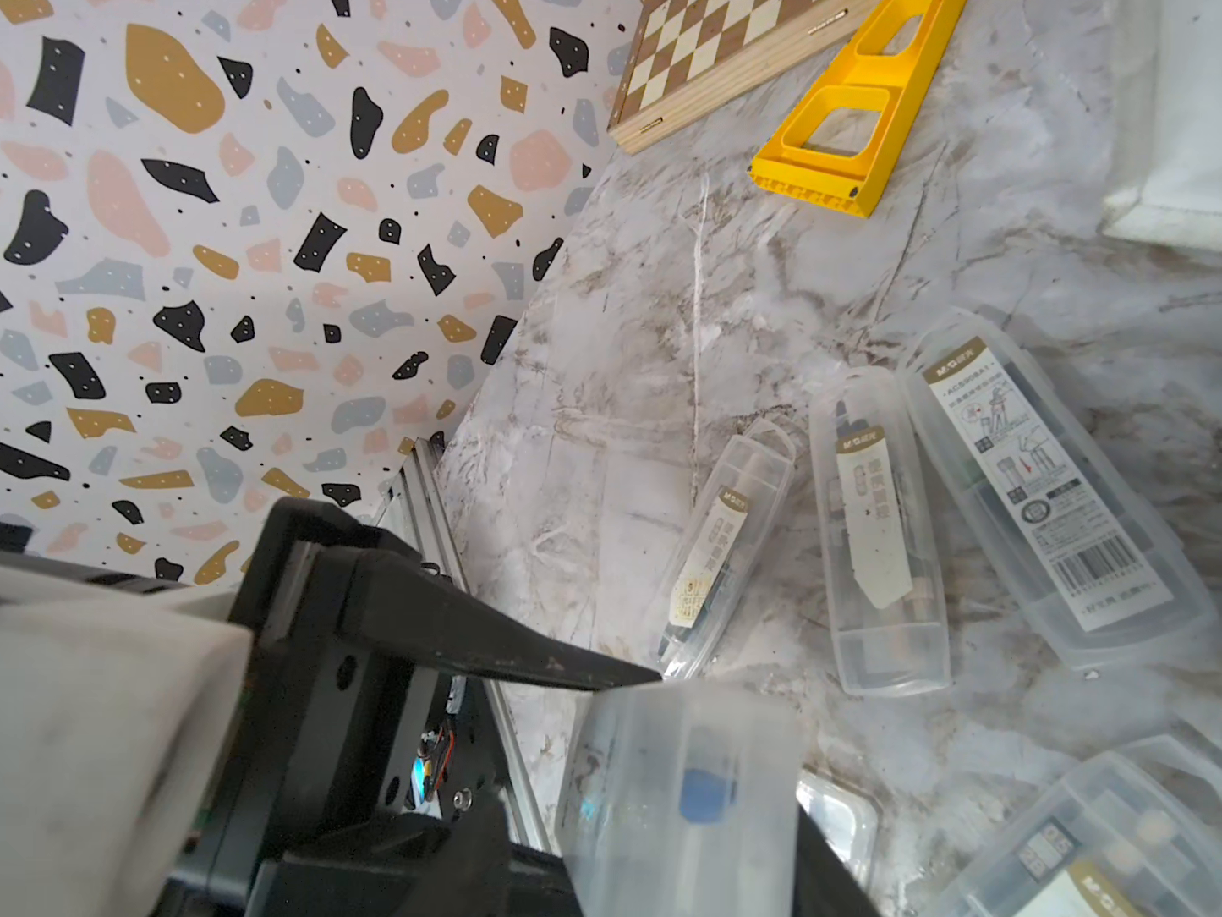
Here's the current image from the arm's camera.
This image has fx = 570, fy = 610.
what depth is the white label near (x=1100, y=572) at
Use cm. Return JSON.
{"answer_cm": 18.1}

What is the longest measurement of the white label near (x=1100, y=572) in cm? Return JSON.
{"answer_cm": 10.9}

